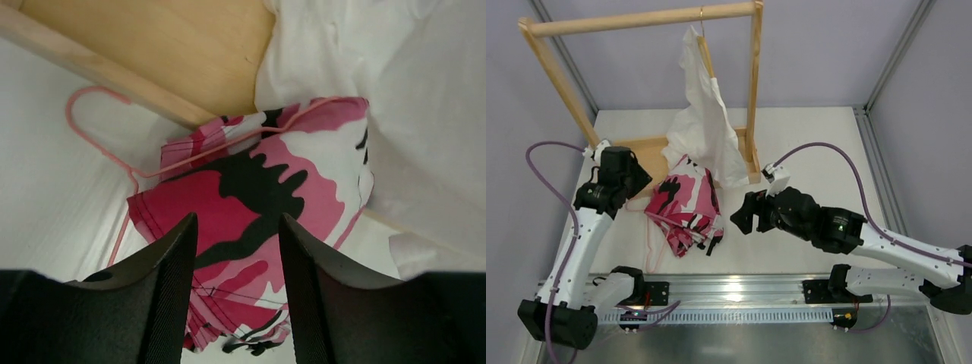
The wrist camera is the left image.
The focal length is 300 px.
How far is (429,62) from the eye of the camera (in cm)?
33.1

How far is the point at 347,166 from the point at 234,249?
0.422ft

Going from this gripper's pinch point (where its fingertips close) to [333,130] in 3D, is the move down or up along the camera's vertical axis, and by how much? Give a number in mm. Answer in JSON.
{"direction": "up", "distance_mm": 65}

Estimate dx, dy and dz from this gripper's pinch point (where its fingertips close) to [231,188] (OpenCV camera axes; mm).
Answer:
(-6, -14, 101)

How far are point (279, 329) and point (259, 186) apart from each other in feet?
0.633

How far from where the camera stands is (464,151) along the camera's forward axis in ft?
0.879

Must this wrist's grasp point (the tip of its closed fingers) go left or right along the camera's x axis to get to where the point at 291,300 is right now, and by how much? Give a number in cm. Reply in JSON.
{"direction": "right", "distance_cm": 2.1}

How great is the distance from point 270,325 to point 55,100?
0.975ft

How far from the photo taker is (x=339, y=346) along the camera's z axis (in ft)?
0.214

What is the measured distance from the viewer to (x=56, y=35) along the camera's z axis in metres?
0.232

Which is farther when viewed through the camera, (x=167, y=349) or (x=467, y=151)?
(x=467, y=151)

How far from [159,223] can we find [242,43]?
22.4 cm

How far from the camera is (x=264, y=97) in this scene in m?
0.339

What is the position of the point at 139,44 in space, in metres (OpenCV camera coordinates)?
(-0.105, -0.140, 0.296)

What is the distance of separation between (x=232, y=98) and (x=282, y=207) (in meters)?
0.152

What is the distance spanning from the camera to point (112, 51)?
288 millimetres

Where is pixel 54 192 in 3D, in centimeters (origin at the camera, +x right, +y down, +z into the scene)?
(-18.4, 0.8, 28.8)

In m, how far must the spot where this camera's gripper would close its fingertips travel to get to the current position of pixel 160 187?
0.131

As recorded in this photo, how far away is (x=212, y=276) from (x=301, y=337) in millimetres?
160

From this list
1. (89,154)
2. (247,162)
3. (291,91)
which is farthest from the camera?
(291,91)

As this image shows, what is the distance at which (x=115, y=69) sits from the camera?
25.2cm

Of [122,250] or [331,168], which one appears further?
[122,250]

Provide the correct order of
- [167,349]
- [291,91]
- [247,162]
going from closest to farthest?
[167,349], [247,162], [291,91]

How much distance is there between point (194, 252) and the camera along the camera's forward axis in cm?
13.2

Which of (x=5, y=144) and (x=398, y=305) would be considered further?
(x=5, y=144)

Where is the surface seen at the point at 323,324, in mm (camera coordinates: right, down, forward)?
(19, 33, 70)

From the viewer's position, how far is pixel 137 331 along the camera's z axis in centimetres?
6.2
